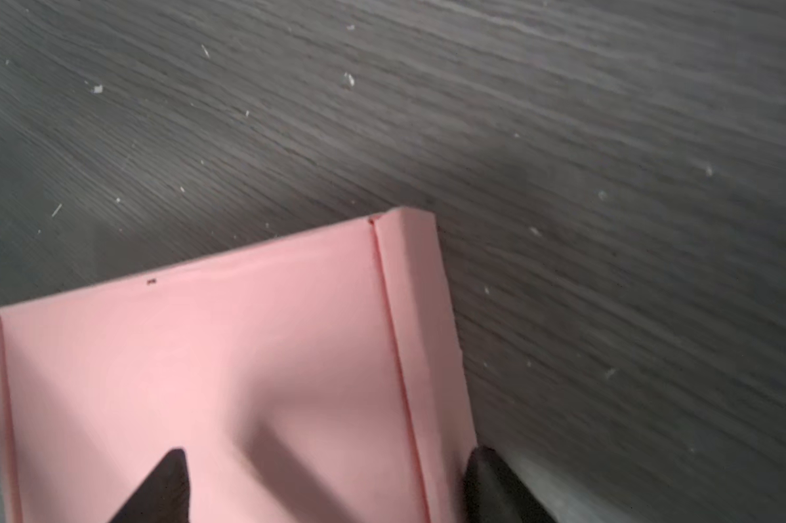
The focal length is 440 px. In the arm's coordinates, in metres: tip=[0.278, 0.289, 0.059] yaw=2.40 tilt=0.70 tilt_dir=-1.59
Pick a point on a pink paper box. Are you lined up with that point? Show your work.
Pink paper box: at (277, 358)
Going straight down, the gripper lands at: (325, 469)
Gap right in the picture: about -0.011 m
Gap up in the picture: about 0.021 m
Picture right, in the arm's axes = (cos(yaw), sin(yaw)) = (cos(2.40), sin(2.40)) = (-0.737, 0.675)
Picture up, in the arm's axes = (-sin(yaw), cos(yaw)) = (-0.675, -0.737)
Move = gap right * picture right + gap up * picture up = -0.011 * (-0.737, 0.675) + 0.021 * (-0.675, -0.737) = (-0.006, -0.023) m
New position = tip + move = (0.278, 0.289) + (-0.006, -0.023) = (0.272, 0.266) m
Length of the move = sqrt((-0.006)^2 + (-0.023)^2) = 0.024 m
Lined up (within 0.02 m)? 0.024 >= 0.02, so no
